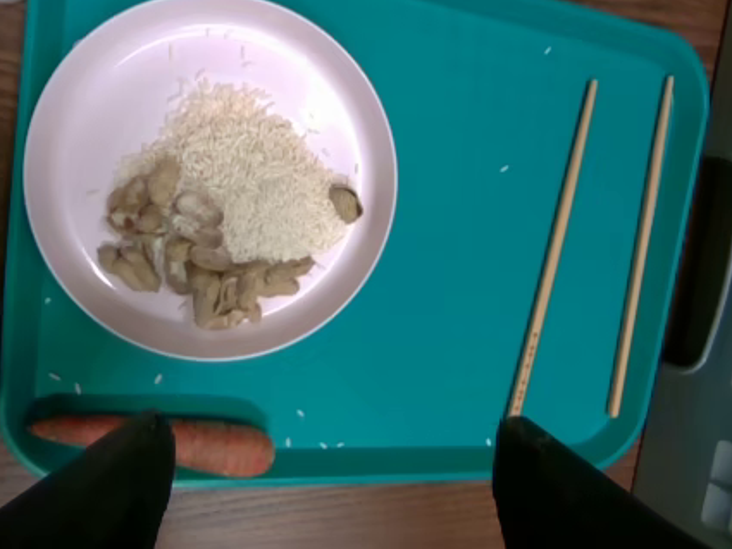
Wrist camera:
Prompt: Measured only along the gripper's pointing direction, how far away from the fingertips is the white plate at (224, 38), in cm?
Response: About 23 cm along the axis.

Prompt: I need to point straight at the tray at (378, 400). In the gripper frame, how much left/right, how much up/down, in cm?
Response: The gripper should go 3 cm to the right and 17 cm down.

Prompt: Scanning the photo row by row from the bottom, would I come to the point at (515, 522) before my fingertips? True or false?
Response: True.

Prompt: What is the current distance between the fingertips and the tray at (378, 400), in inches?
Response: About 10 in straight-line.

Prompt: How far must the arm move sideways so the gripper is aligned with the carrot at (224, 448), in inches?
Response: 2 in to the left.

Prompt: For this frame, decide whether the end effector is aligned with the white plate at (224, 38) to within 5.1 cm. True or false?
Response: False.

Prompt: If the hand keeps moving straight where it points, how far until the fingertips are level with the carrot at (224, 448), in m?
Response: About 0.15 m.

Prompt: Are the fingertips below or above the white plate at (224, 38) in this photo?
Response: The fingertips appear below the white plate at (224, 38) in the photo.

